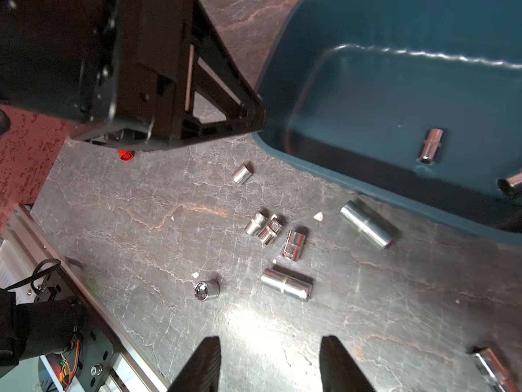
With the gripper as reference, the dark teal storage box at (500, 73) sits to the right.
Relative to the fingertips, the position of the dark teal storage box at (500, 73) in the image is higher.
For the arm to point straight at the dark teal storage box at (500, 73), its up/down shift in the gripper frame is 0.09 m up.
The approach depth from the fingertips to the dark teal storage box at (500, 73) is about 0.17 m.
